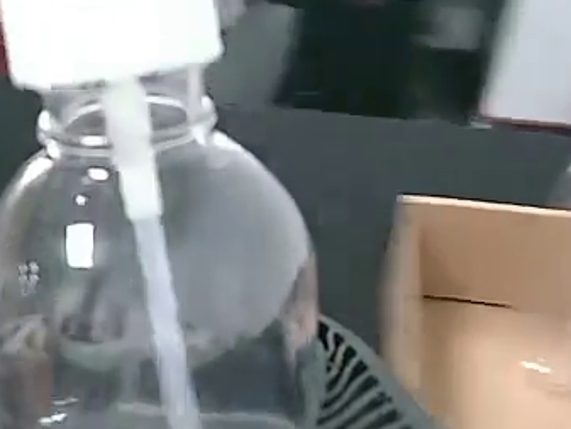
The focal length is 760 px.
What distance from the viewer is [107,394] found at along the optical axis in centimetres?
9.0

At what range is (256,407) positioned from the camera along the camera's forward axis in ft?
0.316

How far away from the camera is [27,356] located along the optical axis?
90mm

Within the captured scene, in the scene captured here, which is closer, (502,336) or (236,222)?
(236,222)

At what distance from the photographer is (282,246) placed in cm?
10.0

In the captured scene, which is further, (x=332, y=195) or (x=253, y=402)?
(x=332, y=195)

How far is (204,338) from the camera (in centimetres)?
9.1

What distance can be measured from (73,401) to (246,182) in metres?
0.034

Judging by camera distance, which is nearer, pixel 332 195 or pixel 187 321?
pixel 187 321

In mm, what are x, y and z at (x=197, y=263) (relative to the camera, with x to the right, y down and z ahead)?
(-10, 6, 90)

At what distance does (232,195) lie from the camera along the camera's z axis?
94 millimetres

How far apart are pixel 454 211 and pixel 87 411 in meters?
0.251

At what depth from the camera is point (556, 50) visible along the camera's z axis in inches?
60.69

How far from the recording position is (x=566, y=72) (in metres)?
1.555

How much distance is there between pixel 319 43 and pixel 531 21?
1.407 ft

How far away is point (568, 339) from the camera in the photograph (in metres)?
0.327

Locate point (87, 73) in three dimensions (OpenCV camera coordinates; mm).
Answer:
(-21, -15, 79)

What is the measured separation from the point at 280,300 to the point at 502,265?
0.251 meters

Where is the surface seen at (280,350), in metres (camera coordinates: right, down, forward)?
(-0.001, 0.017, 0.098)

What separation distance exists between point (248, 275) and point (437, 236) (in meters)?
0.245
